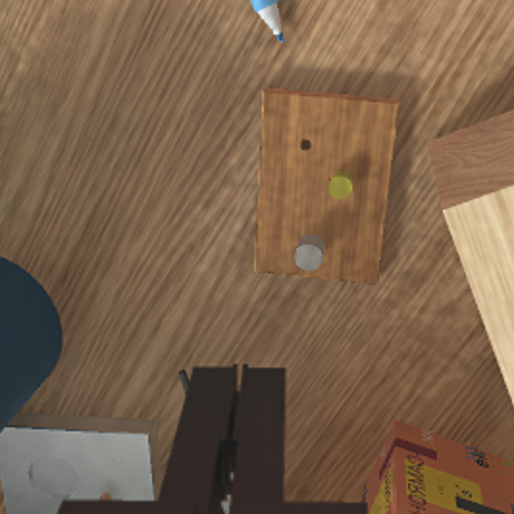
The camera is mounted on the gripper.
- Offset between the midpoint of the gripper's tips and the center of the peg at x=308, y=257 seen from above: 21 mm
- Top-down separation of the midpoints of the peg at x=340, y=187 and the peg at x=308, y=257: 27 mm
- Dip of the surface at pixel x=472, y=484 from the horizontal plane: 90°
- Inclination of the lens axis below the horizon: 67°
